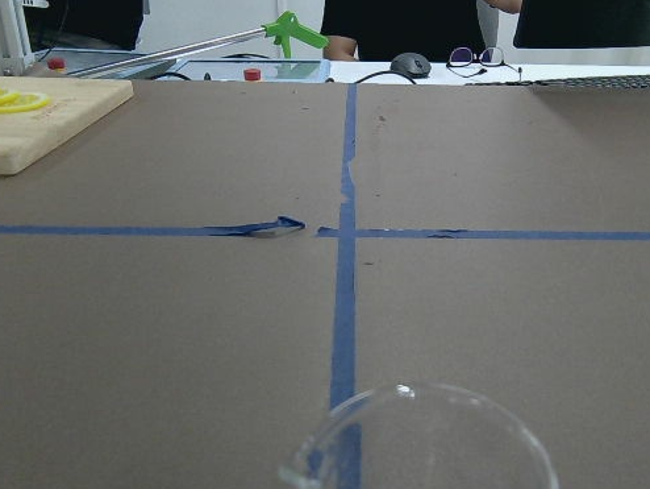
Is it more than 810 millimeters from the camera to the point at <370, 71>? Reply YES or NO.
YES
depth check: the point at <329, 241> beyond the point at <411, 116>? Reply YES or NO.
NO
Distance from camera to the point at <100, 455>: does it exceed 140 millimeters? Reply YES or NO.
YES
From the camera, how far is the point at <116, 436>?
224 millimeters
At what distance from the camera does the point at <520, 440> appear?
214 millimeters
